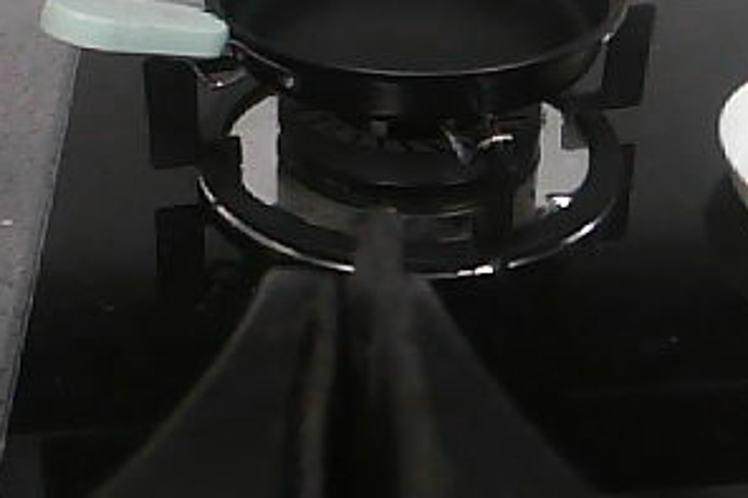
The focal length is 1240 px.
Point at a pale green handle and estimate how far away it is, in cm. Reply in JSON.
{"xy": [94, 21], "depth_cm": 38.6}
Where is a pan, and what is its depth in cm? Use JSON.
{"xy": [398, 13], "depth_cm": 53.3}
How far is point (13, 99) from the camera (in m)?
0.587
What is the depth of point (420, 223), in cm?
47.1
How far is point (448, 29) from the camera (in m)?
0.524
